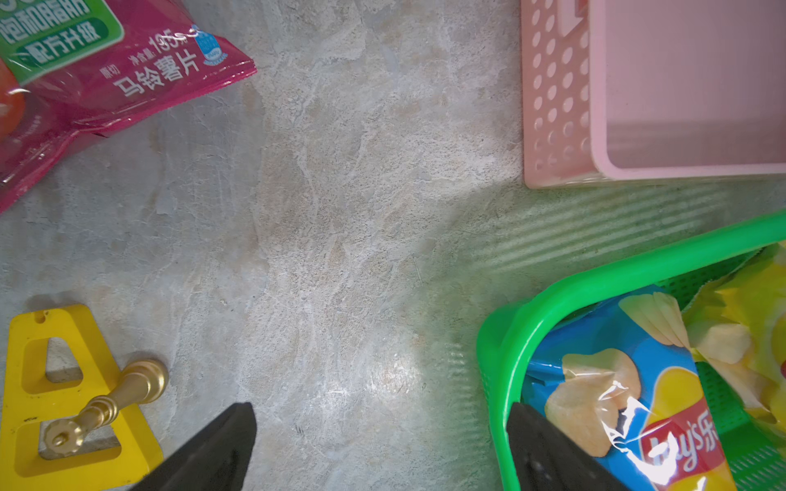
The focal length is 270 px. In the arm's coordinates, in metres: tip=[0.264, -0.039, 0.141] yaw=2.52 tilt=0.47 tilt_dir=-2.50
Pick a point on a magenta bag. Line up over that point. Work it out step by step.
Magenta bag: pixel (105, 62)
Where the gripper would land: (358, 317)
Offset right in the picture ≈ -0.137 m
Offset up in the picture ≈ 0.145 m
Picture right, in the arm's axes = (cos(yaw), sin(yaw)) = (cos(2.52), sin(2.52)) = (-0.813, 0.582)
Picture up, in the arm's axes = (-sin(yaw), cos(yaw)) = (-0.582, -0.813)
Move = offset right · picture right + offset up · picture up = -0.137 · (-0.813, 0.582) + 0.145 · (-0.582, -0.813) = (0.027, -0.198) m
Target = tip + move = (0.264, -0.039) + (0.027, -0.198) = (0.291, -0.237) m
Distance to move = √(0.027² + (-0.198)²) = 0.200 m
Lined up before moving (within 0.02 m)? 0.200 ≥ 0.02, so no
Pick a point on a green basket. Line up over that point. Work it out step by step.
Green basket: pixel (683, 264)
Where the gripper would land: (358, 317)
Offset right in the picture ≈ 0.171 m
Offset up in the picture ≈ 0.043 m
Picture right, in the arm's axes = (cos(yaw), sin(yaw)) = (cos(2.52), sin(2.52)) = (-0.813, 0.582)
Picture up, in the arm's axes = (-sin(yaw), cos(yaw)) = (-0.582, -0.813)
Move = offset right · picture right + offset up · picture up = 0.171 · (-0.813, 0.582) + 0.043 · (-0.582, -0.813) = (-0.164, 0.065) m
Target = tip + move = (0.264, -0.039) + (-0.164, 0.065) = (0.100, 0.026) m
Distance to move = √((-0.164)² + 0.065²) = 0.176 m
Lined up before moving (within 0.02 m)? 0.176 ≥ 0.02, so no
